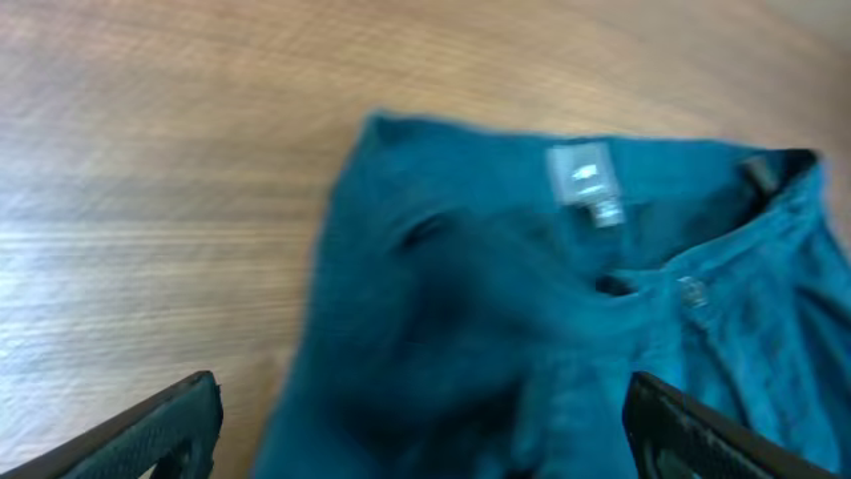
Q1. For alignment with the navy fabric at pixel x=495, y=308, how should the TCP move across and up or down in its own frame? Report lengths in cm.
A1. The gripper should go 3 centimeters to the right and 3 centimeters down.

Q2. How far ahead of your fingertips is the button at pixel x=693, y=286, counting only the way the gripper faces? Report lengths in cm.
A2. Estimated 14 centimeters.

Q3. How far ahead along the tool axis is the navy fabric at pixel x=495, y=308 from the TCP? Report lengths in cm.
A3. 8 centimeters ahead.

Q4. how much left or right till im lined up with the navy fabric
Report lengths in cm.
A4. Best guess: 3 centimeters to the right.

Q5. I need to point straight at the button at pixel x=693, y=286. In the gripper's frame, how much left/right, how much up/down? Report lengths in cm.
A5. To line the gripper up with the button at pixel x=693, y=286 in its own frame, it should move 15 centimeters to the right and 6 centimeters down.

